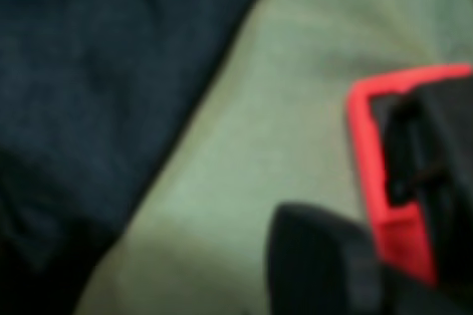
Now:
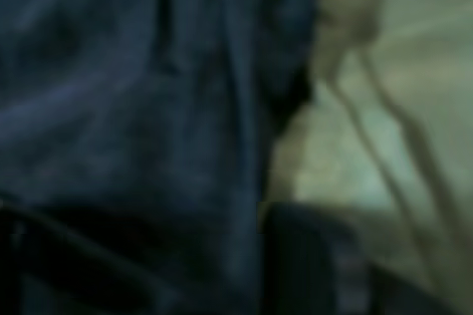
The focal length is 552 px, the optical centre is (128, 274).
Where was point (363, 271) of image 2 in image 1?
on the gripper
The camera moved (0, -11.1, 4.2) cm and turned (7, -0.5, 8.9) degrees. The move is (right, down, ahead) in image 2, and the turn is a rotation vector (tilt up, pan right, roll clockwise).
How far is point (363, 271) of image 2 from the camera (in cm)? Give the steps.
In image 1: it moves with the camera, so can't triangulate
Depth by eye ≈ 7.8 cm
